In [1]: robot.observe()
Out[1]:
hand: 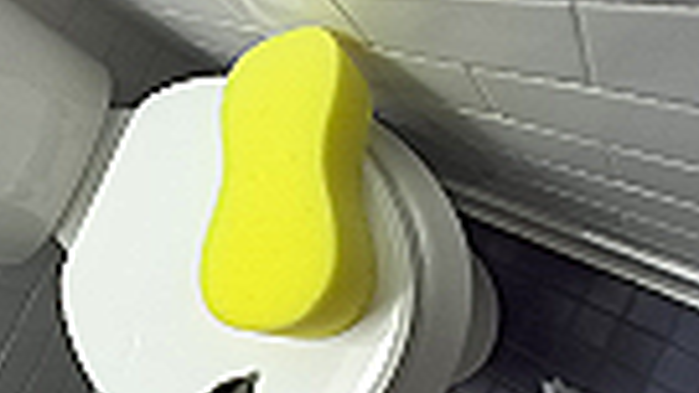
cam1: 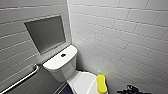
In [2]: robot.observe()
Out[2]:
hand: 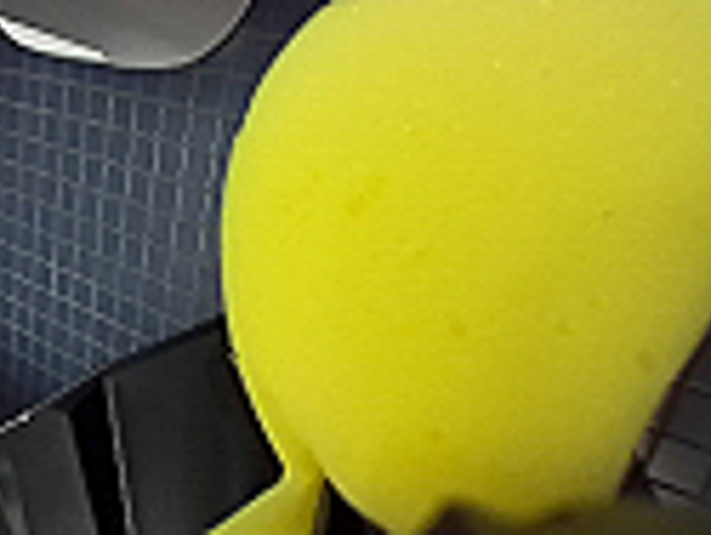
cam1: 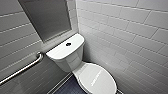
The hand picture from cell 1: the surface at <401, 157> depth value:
39.3cm
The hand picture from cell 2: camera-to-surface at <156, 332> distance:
78.6cm
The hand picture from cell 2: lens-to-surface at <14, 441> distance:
50.7cm
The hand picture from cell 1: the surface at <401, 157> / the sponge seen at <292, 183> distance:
12.2cm
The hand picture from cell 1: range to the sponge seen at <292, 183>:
30.7cm
